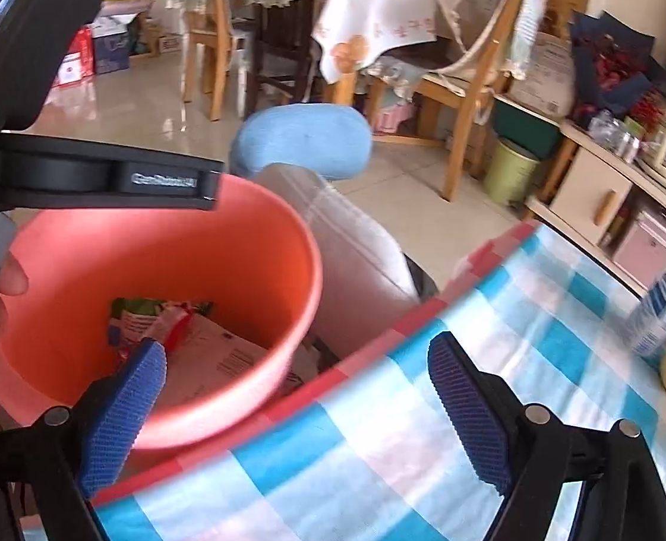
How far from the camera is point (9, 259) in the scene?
0.100 meters

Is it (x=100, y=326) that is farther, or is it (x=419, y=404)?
(x=100, y=326)

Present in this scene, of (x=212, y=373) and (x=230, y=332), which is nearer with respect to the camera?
(x=212, y=373)

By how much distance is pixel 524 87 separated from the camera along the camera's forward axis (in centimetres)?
118.5

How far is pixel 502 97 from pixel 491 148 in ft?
0.840

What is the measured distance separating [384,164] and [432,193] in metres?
0.258

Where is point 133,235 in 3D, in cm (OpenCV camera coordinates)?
(-16.5, -2.7, 27.1)

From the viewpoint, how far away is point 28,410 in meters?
0.108

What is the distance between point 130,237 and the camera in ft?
0.885

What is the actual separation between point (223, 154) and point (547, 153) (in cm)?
128.1

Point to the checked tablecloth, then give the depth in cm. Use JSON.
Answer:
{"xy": [360, 507], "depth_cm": 16.1}

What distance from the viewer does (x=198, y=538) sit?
13.1 cm

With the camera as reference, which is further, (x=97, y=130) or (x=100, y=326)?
(x=97, y=130)

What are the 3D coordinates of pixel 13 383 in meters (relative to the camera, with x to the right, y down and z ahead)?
(-0.144, 0.057, 0.113)

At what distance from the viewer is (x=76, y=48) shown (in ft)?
5.663

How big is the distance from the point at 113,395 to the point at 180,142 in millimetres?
1514

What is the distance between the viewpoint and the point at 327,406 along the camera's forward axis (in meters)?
0.197

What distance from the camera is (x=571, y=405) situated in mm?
226
